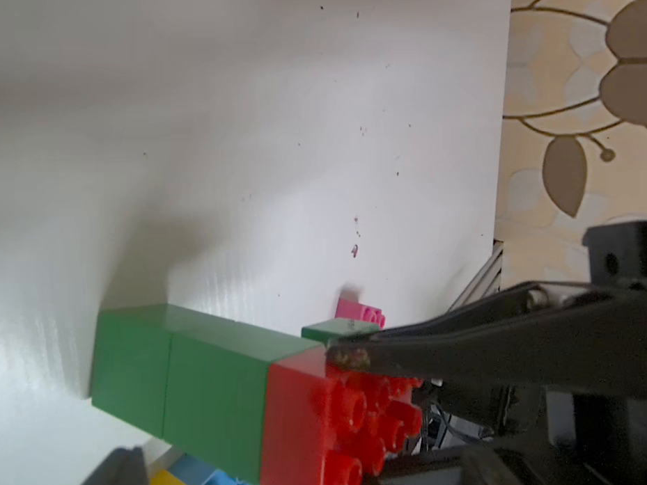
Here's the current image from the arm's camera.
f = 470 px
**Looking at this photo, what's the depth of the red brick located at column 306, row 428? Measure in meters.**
0.129 meters

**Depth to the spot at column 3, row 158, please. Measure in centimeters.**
12.7 centimeters

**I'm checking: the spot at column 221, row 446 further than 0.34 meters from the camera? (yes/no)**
No

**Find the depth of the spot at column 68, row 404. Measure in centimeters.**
15.8 centimeters

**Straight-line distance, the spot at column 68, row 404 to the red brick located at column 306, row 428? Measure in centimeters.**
8.7 centimeters

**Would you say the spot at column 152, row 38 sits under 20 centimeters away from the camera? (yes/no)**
Yes

